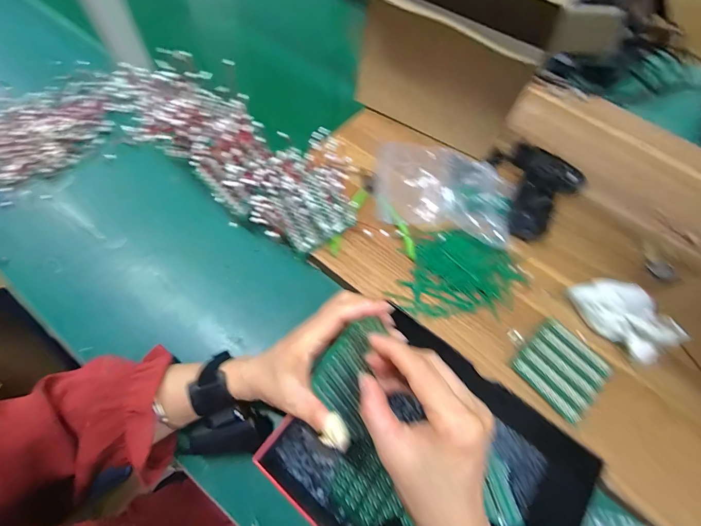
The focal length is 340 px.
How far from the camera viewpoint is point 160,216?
46.8cm

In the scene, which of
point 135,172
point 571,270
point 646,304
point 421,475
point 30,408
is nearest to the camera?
point 421,475

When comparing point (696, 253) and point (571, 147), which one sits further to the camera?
point (571, 147)

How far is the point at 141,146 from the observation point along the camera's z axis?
0.516 meters

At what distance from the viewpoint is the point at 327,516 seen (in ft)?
1.078

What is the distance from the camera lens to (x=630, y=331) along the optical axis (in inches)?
15.09

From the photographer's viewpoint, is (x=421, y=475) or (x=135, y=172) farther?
(x=135, y=172)

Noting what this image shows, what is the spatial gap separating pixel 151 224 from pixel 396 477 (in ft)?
1.423

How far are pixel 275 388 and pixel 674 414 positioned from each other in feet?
1.498

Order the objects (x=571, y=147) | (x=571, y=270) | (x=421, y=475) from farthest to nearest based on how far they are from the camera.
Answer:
(x=571, y=147)
(x=571, y=270)
(x=421, y=475)

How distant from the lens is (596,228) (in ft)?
1.582

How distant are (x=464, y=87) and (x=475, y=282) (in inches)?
10.93

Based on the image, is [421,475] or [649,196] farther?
[649,196]

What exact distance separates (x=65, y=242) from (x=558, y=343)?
24.41 inches

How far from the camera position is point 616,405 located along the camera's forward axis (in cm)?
39.8

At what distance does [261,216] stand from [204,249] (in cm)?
11.0

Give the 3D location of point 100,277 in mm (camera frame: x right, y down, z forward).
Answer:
(-311, 18, 424)

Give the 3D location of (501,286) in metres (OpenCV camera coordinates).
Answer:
(0.190, 0.030, 0.431)

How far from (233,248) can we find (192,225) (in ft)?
0.222

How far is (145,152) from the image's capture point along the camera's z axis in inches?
20.19

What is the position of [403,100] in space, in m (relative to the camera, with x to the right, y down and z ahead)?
(0.083, -0.253, 0.530)

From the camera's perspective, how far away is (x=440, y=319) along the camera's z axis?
0.406 metres

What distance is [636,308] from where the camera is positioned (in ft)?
1.273
